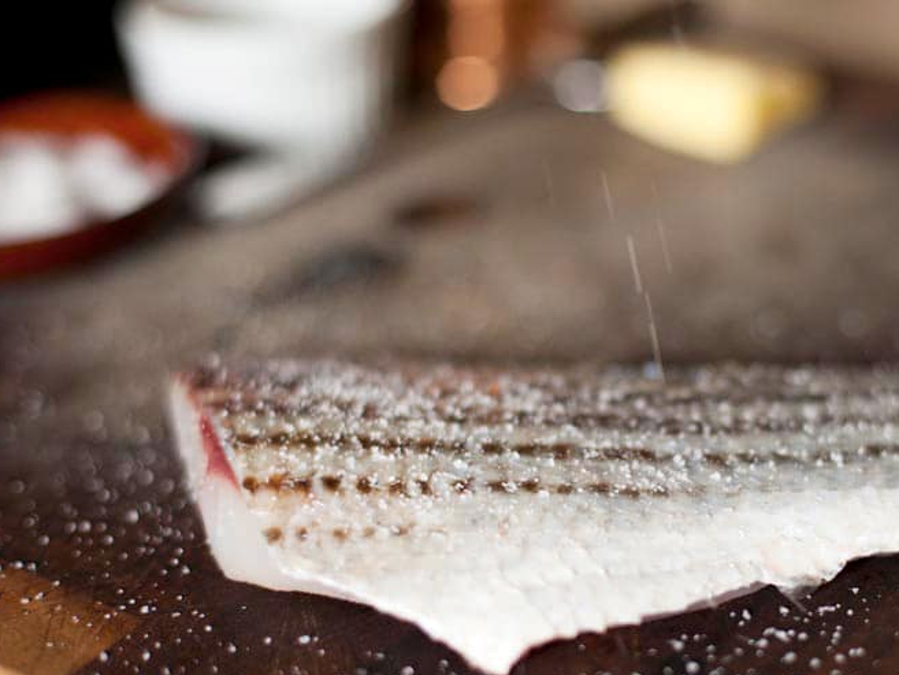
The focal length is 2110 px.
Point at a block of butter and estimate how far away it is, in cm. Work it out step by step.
Location: (706, 97)
Edge pixels: (605, 86), (816, 106)
Size in the image = √((816 − 605)² + (106 − 86)²) = 212 px
True size ≈ 6.9 cm
Distance = focal length × true size ÷ size in the image = 2110 × 6.9 ÷ 212 = 68.7 cm
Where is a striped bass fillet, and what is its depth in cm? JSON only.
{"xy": [623, 478], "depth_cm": 46.7}
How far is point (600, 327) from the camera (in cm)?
57.4
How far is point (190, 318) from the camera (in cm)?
58.0
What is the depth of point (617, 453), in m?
0.475
